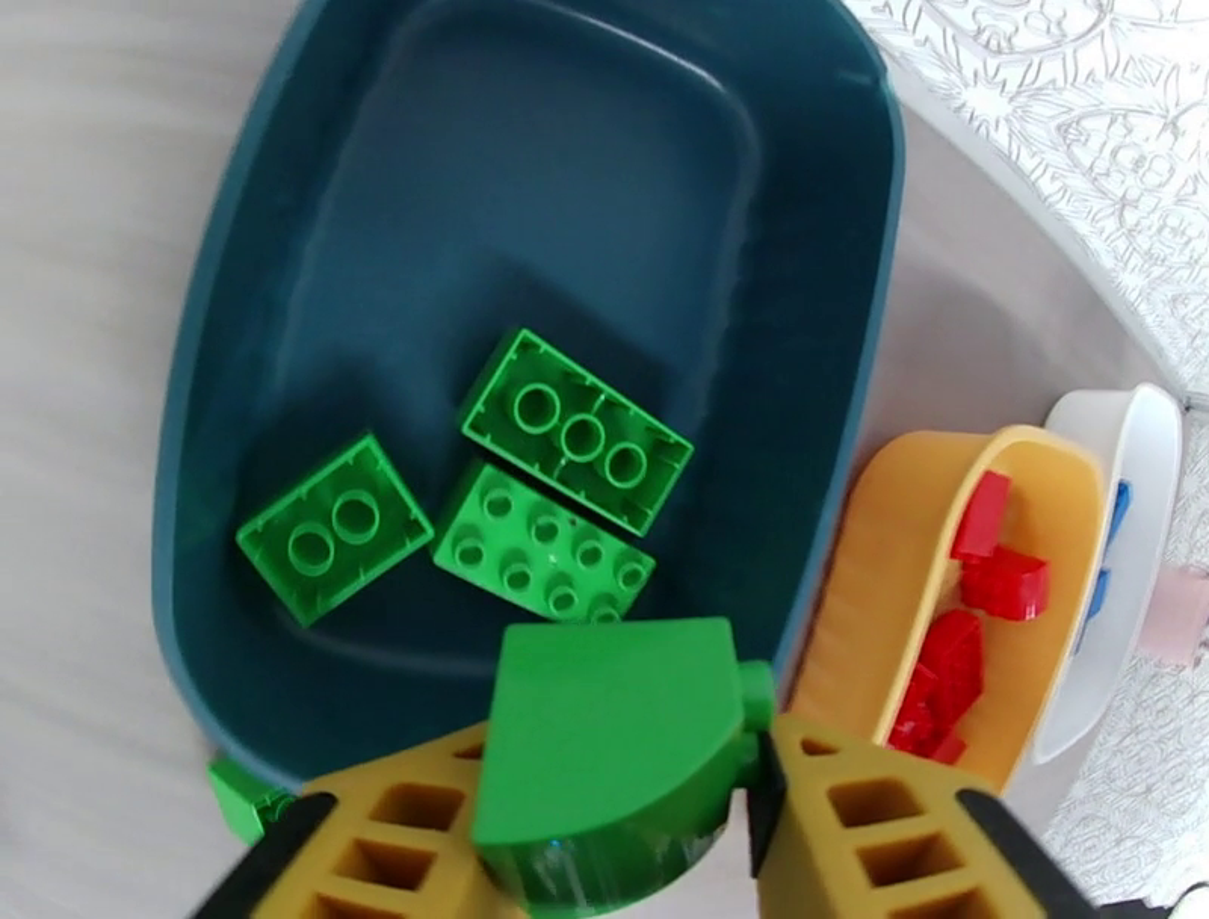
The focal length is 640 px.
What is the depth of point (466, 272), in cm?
17.8
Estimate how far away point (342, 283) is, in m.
0.16
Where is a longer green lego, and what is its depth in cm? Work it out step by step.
Location: (535, 410)
Opposite edges: (482, 374), (672, 487)
Apparent size = √((672 - 482)² + (487 - 374)²) = 221 px
Physical size ≈ 6.4 cm
Distance = focal length · physical size / apparent size = 640 · 6.4 / 221 = 18.5 cm
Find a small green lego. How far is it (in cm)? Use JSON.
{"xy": [623, 729], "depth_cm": 6.6}
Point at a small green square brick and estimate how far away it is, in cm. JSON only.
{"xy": [342, 528], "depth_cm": 15.1}
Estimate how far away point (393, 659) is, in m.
0.19
